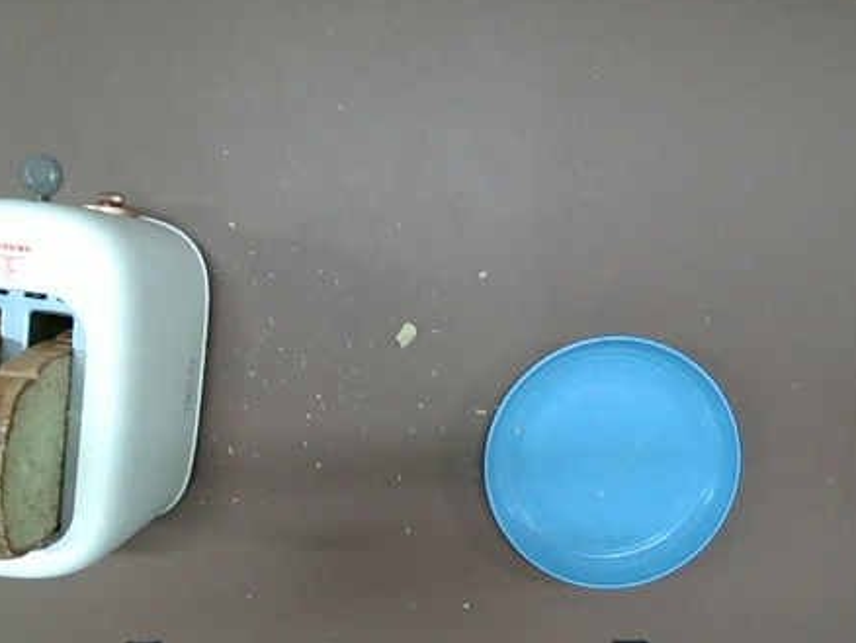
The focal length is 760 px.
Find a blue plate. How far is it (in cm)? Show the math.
Position in the image: (612, 452)
Opposite edges: (485, 462), (739, 462)
Size in pixels = 739 − 485 = 254 px
Physical size ≈ 19.7 cm
Depth = focal length × physical size ÷ size in pixels = 760 × 19.7 ÷ 254 = 58.9 cm
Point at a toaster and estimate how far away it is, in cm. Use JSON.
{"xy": [104, 270], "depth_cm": 42.7}
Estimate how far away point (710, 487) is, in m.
0.595
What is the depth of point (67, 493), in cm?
43.7
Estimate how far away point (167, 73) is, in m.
0.566
